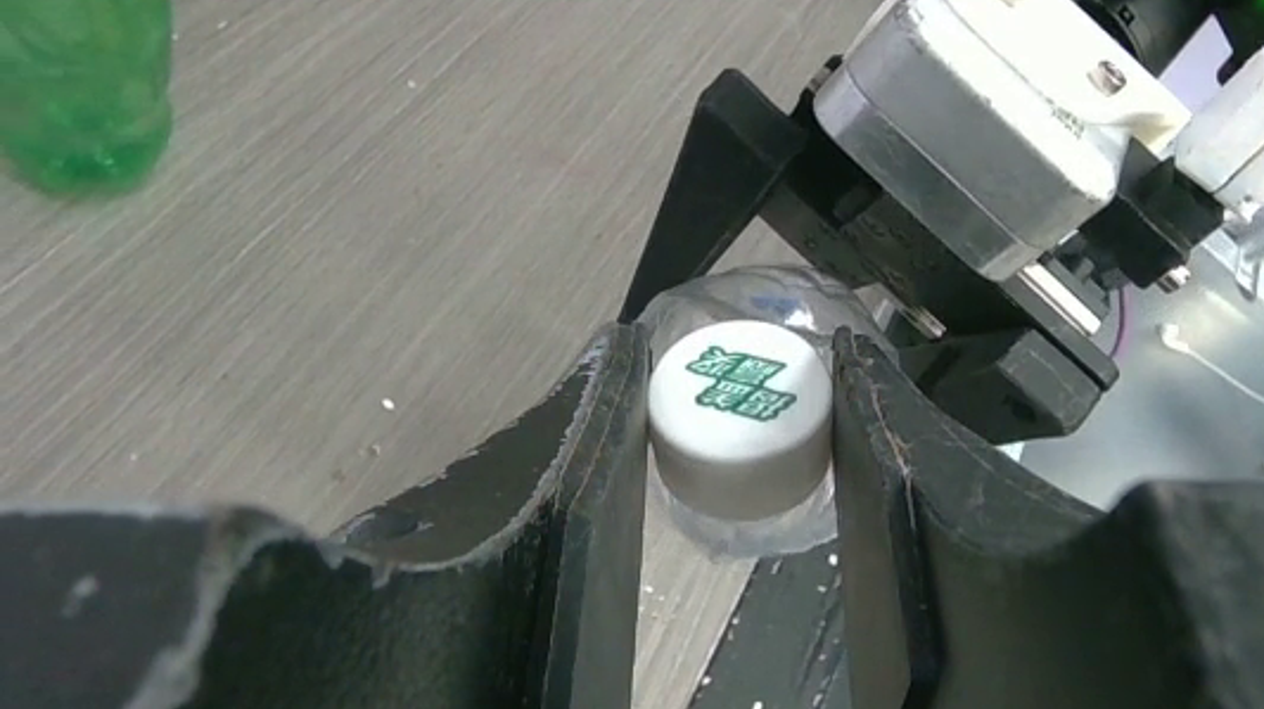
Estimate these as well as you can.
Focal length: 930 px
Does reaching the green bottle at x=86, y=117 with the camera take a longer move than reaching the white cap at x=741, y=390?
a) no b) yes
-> b
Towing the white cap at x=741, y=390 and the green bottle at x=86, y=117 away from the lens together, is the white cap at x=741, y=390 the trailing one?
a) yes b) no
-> a
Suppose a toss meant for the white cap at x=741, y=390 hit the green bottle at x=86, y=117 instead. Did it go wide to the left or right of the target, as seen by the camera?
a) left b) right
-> a
